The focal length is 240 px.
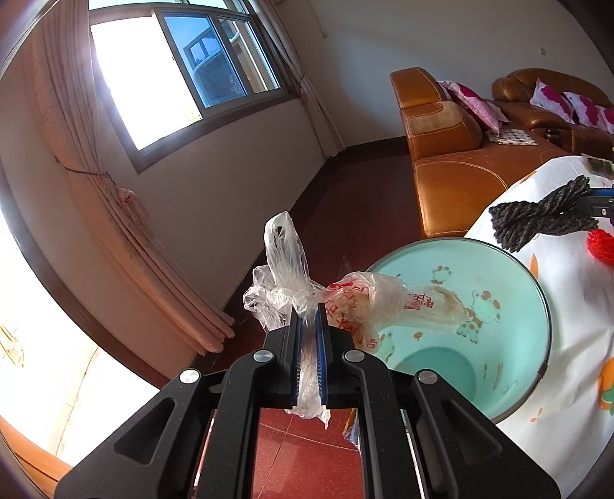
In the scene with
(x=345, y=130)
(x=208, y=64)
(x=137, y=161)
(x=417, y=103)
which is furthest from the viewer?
(x=345, y=130)

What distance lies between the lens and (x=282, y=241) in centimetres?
13.3

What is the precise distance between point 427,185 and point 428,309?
0.800 m

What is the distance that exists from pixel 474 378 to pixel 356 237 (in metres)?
1.205

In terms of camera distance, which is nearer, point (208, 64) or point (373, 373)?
point (373, 373)

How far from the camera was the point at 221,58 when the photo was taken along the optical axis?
1.212 meters

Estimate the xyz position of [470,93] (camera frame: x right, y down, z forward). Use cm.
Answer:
(97.5, -94.9, 92.0)

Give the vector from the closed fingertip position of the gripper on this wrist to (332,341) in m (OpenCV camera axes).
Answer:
(0.010, 0.001, -0.040)

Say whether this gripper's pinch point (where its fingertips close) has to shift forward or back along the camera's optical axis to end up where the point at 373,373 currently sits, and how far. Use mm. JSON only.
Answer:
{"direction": "back", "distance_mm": 62}

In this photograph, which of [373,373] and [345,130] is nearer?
[373,373]

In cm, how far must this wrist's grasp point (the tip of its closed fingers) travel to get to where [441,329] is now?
9.9

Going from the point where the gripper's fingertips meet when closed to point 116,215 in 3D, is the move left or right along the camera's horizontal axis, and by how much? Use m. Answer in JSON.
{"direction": "left", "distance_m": 0.602}

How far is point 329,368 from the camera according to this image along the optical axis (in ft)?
0.250

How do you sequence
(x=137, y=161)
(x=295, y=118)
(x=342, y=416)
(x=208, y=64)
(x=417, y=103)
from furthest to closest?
(x=295, y=118) → (x=208, y=64) → (x=417, y=103) → (x=137, y=161) → (x=342, y=416)

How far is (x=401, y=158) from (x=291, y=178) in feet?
3.882

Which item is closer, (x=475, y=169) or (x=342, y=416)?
(x=342, y=416)

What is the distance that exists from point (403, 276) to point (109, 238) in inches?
32.07

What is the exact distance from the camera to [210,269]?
41.91 inches

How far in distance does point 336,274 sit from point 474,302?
0.956 m

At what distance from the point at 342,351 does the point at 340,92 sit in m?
2.686

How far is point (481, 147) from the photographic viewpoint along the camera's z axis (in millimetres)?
874

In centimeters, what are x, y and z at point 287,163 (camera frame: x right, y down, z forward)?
(-15.4, -69.2, 175.1)

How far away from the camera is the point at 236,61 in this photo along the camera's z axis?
1.296 metres

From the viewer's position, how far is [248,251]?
131.3cm

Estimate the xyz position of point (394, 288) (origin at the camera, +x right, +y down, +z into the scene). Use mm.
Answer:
(53, 22, 136)

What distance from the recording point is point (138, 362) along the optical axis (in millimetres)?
643

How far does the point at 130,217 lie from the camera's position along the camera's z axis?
0.606m
